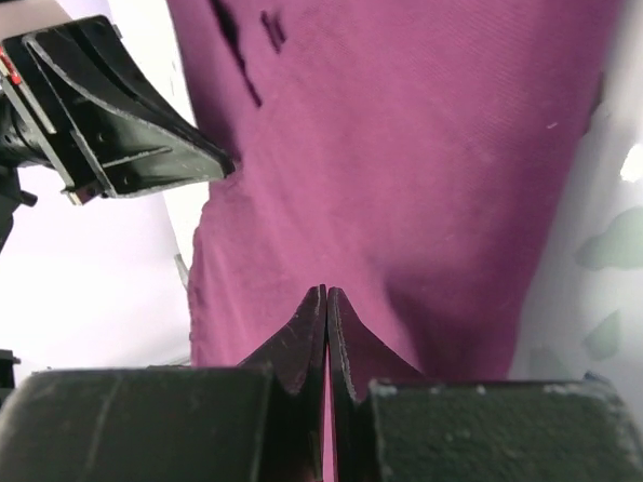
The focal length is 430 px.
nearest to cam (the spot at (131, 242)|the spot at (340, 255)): The spot at (340, 255)
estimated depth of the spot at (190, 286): 345 mm
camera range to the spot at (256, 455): 33 mm
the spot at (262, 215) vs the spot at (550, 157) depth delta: 151 mm
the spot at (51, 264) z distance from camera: 762 mm
